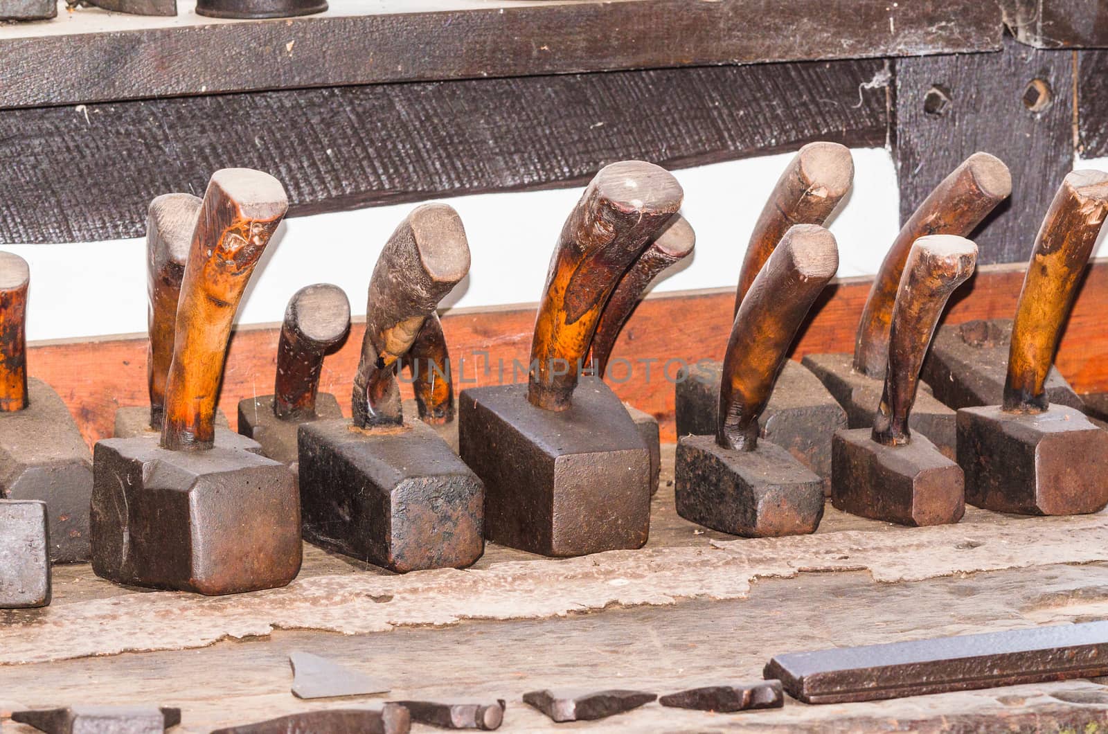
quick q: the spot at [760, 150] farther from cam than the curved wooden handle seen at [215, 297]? Yes
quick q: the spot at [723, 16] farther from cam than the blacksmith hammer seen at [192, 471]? Yes
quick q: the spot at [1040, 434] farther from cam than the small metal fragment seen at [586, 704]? Yes
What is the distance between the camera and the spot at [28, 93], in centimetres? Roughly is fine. 143 centimetres
